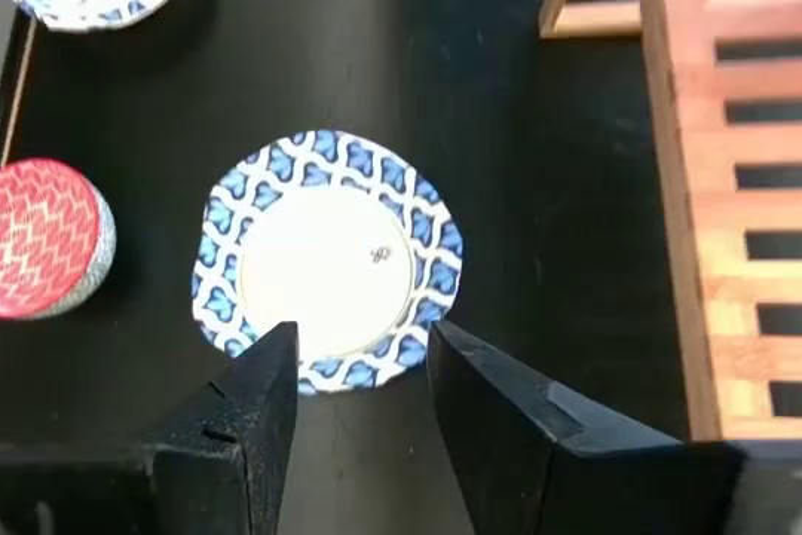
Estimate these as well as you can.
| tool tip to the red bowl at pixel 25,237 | 0.340 metres |
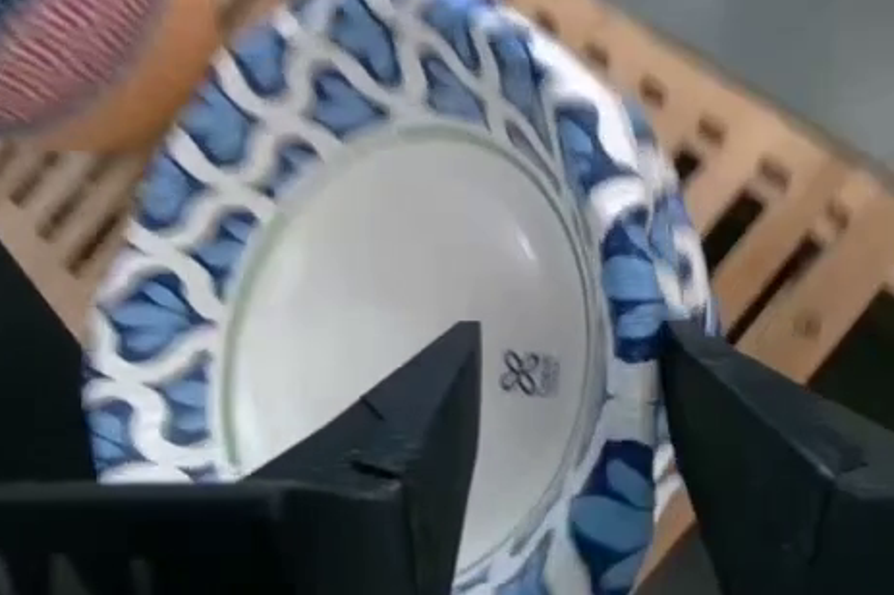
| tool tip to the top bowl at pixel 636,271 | 0.018 metres |
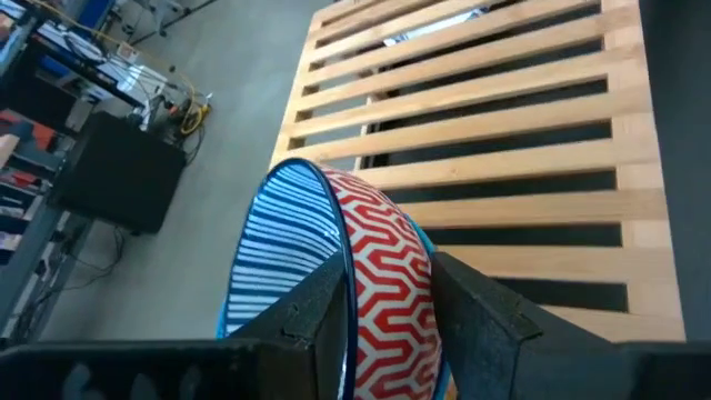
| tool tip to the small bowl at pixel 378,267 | 0.015 metres |
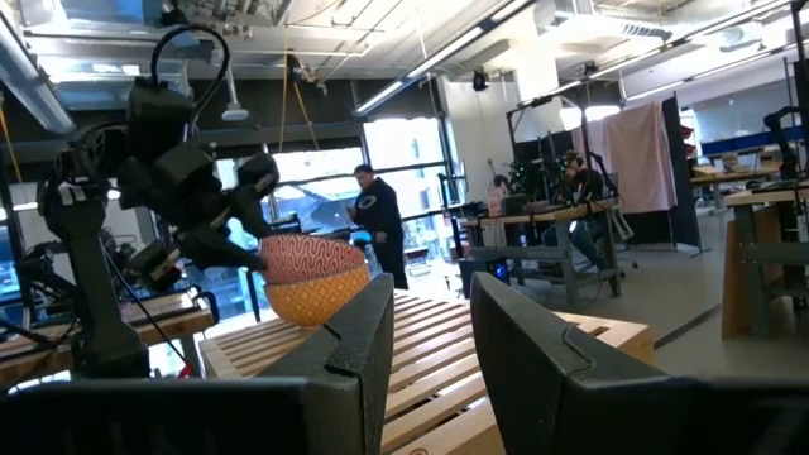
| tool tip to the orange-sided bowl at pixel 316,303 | 0.340 metres |
